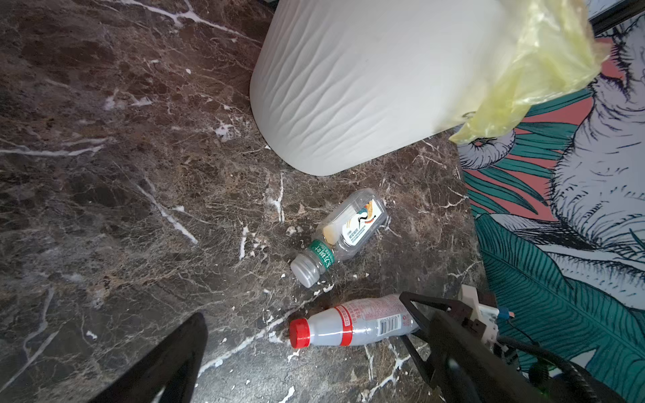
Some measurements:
1. Verify: the point at (129, 159) has smaller depth from the camera than the point at (512, 71).
no
2. Estimate how far from the lens the point at (219, 164) is.
29.7 cm
3. How far is the point at (48, 319) from me, looking through this camera?
19.0 cm
4. The point at (312, 77) closer than the point at (150, 26)?
yes
5. How far is the point at (218, 114) from where the picture was taken?
31.1 cm
